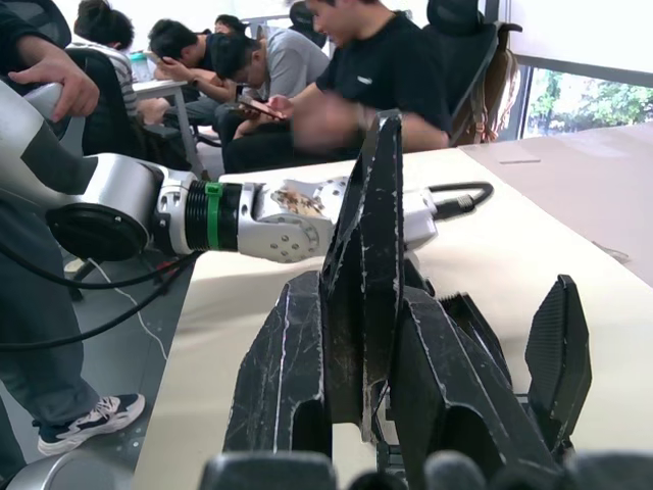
Farther one, the point at 434,134 or the point at 199,365?
A) the point at 434,134
B) the point at 199,365
Answer:
A
The point at 377,64 farther than the point at 565,239 by?
A) 57.0cm
B) 98.0cm
Answer:
A
How far is the point at 434,134 from the point at 565,239?
A) 28.8cm
B) 59.8cm
C) 13.9cm
Answer:
B
For this image, determine the depth of the point at 491,385.
A) 25.1cm
B) 12.4cm
C) 6.2cm
D) 3.1cm
Answer:
C
